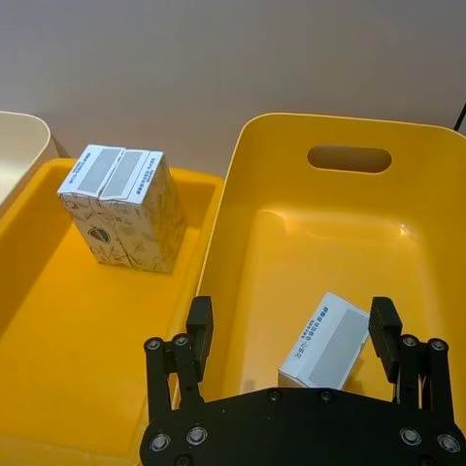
What length does the white box near 138,198 have? Measure in centimeters.
Answer:
~11.3 centimetres.
I'm trying to figure out if the white box near 138,198 or the small yellow bin near 356,209 is closer to the camera. Which?
Answer:
The white box.
